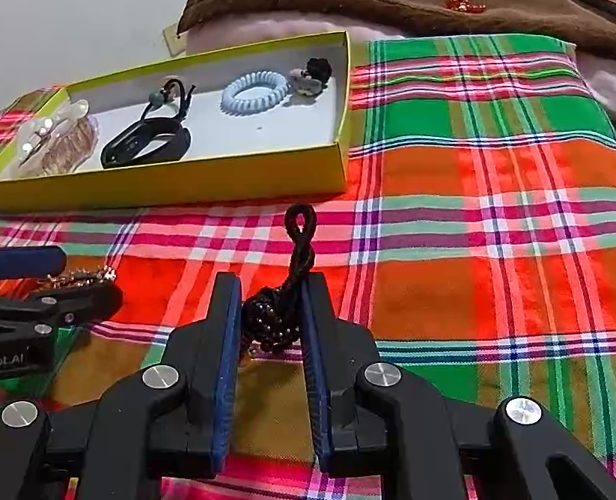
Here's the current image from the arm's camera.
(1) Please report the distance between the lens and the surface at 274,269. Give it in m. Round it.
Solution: 0.22m, roughly.
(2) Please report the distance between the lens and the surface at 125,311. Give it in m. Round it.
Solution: 0.22m, roughly.
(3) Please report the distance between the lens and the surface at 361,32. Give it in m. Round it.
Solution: 0.46m, roughly.
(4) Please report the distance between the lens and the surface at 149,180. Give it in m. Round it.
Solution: 0.26m, roughly.
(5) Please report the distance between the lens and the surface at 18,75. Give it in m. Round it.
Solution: 0.87m, roughly.
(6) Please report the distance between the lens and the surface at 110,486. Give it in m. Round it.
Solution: 0.05m, roughly.
